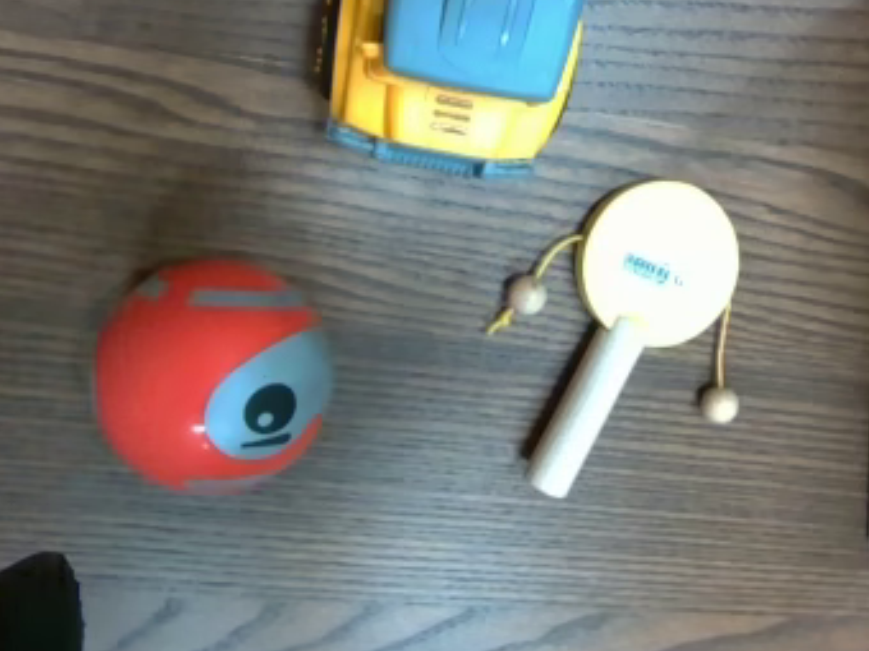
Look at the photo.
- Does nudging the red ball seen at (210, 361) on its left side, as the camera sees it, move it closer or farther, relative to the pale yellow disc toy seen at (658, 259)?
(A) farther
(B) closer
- B
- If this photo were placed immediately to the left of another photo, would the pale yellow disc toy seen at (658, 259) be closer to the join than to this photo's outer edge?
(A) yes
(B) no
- A
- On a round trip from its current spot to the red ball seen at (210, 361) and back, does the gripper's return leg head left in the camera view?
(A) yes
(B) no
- B
